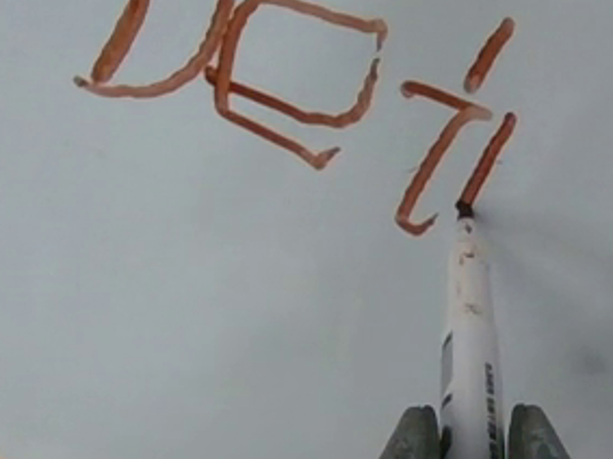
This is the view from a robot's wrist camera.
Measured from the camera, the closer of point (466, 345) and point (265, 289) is point (466, 345).
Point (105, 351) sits 26.1 centimeters from the camera.
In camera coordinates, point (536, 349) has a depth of 19.7 centimeters.
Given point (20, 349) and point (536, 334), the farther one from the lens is point (20, 349).
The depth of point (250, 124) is 19.3 centimeters.
